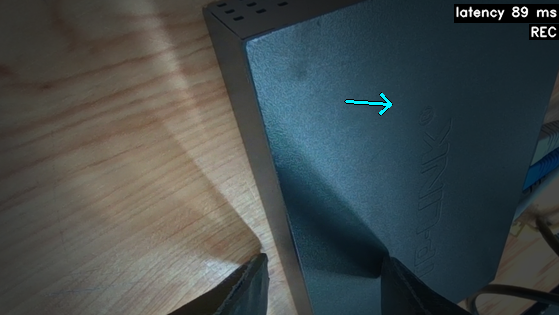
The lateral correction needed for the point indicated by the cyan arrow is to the right.
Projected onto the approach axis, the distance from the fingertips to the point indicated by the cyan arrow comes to 0.7 centimetres.
